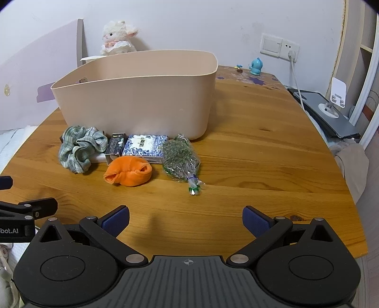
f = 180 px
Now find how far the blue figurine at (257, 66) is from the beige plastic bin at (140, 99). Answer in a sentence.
The blue figurine at (257, 66) lies at a distance from the beige plastic bin at (140, 99) of about 55.7 cm.
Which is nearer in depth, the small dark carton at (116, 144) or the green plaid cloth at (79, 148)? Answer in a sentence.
Of the two, the small dark carton at (116, 144) and the green plaid cloth at (79, 148), the one nearest the camera is the green plaid cloth.
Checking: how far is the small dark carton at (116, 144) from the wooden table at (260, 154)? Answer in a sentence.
Measured point to point, the small dark carton at (116, 144) and the wooden table at (260, 154) are 23.4 cm apart.
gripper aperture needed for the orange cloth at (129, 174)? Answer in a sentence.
The width across the orange cloth at (129, 174) works out to 4.1 cm.
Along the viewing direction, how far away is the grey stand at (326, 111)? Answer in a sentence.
Along the camera's viewing axis, the grey stand at (326, 111) is 51.1 cm out.
